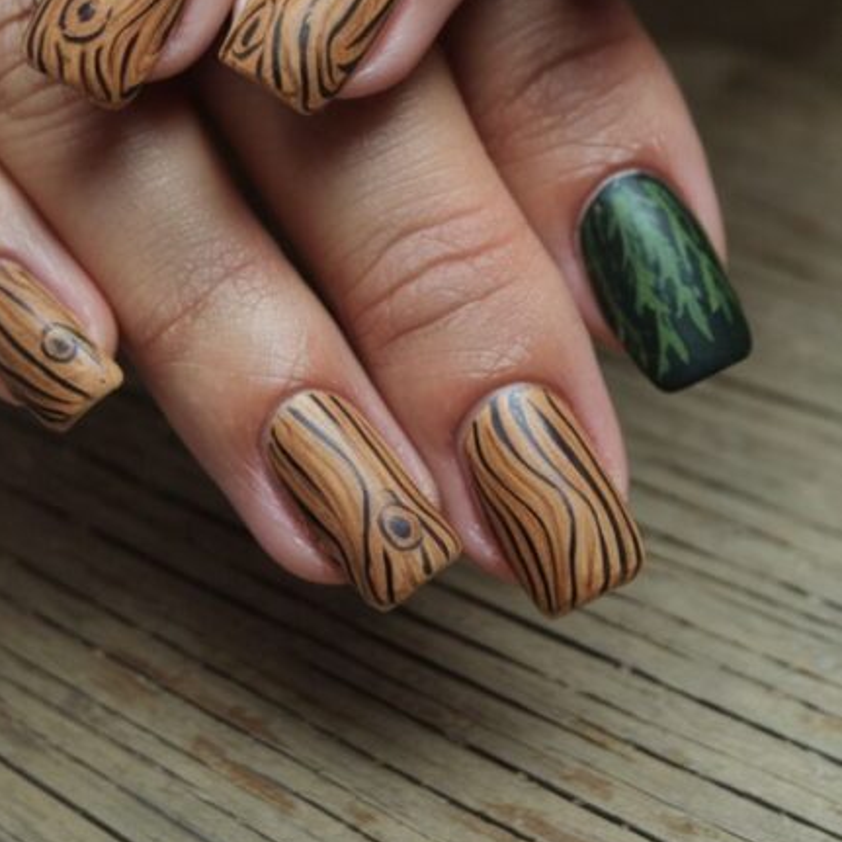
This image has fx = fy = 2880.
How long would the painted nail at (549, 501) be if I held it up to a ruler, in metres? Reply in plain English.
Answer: Judging from the image, the painted nail at (549, 501) is about 0.015m long.
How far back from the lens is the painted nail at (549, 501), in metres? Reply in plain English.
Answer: In camera coordinates, the painted nail at (549, 501) has a depth of 0.191m.
